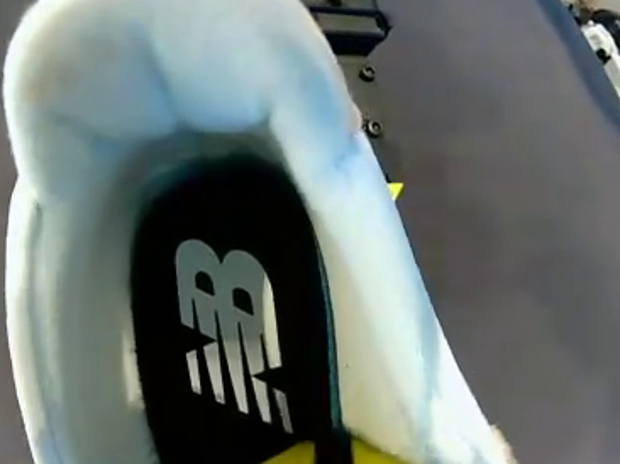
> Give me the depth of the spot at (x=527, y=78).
8.2 inches
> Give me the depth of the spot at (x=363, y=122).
4.1 inches
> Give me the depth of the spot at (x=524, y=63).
8.4 inches
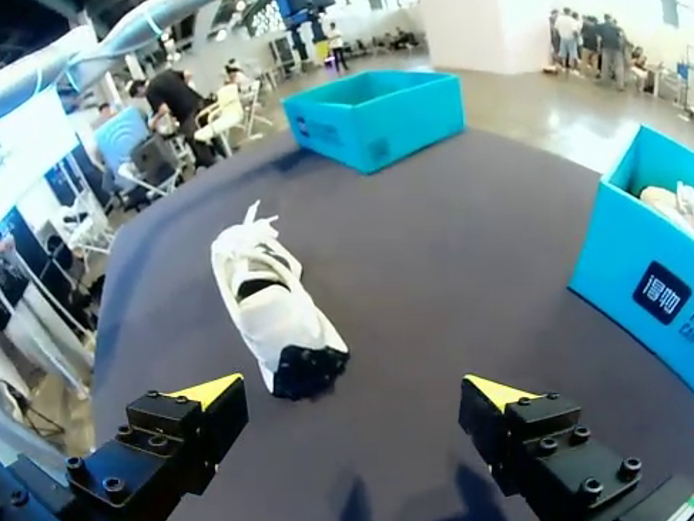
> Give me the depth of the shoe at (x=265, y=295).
8.5 inches
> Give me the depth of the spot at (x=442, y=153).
22.4 inches
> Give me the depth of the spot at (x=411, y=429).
9.0 inches
